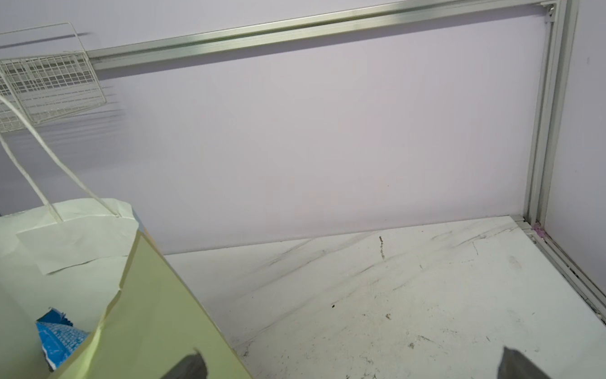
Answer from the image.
> For this image, determine the depth of the point at (376,75). Answer in a sentence.
The range from the camera to the point at (376,75) is 21.4 inches.
> Is the point at (45,212) more distant from the camera than 7 inches? Reply YES or NO.
YES.
> Could you check which is nearer to the camera, the point at (395,335) or the point at (423,117)? Answer in a sentence.
Weighing the point at (395,335) against the point at (423,117) for camera distance, the nearer is the point at (395,335).
> Let me know the depth of the point at (531,49). Tell me briefly.
The depth of the point at (531,49) is 19.0 inches.
> distance the point at (45,212) and the point at (60,262)
Answer in a sentence.
The actual distance between the point at (45,212) and the point at (60,262) is close to 1.9 inches.
> Depth of the point at (343,128) from the viewer? Answer in a sentence.
Relative to the camera, the point at (343,128) sits at a depth of 23.4 inches.
> What depth does the camera see the point at (60,262) at? Answer in a sentence.
Relative to the camera, the point at (60,262) sits at a depth of 12.6 inches.
